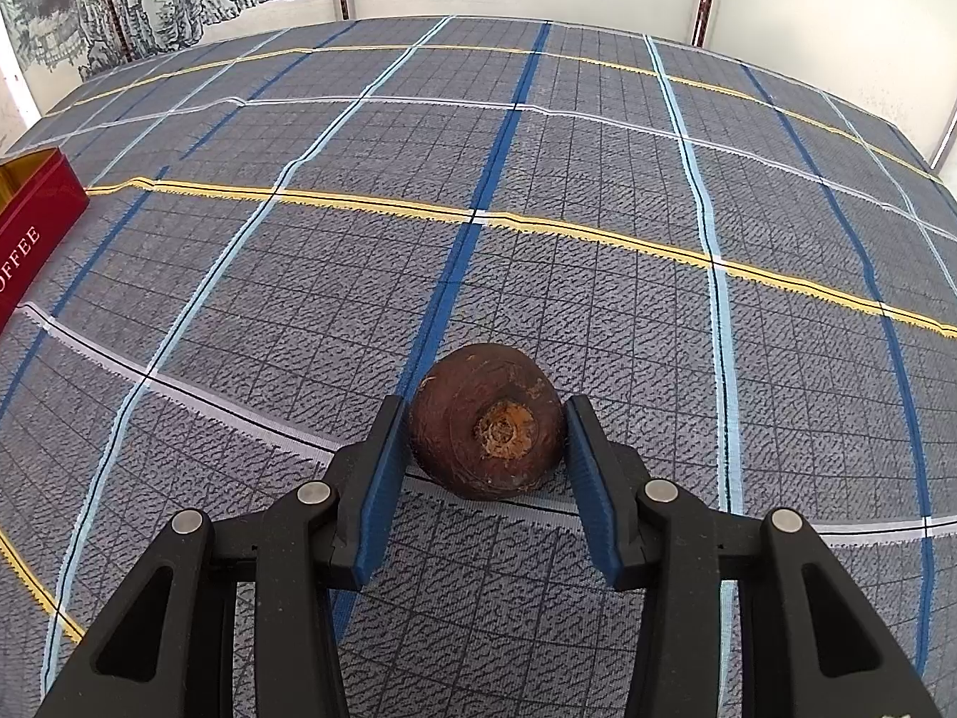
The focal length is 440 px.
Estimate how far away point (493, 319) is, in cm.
15.1
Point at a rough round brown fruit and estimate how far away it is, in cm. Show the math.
Position in the image: (488, 420)
Edges: (480, 344), (491, 499)
Size in the image = √((491 − 480)² + (499 − 344)²) = 155 px
True size ≈ 3.9 cm
Distance = focal length × true size ÷ size in the image = 440 × 3.9 ÷ 155 = 11.1 cm
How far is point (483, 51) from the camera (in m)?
0.318
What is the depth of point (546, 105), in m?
0.253
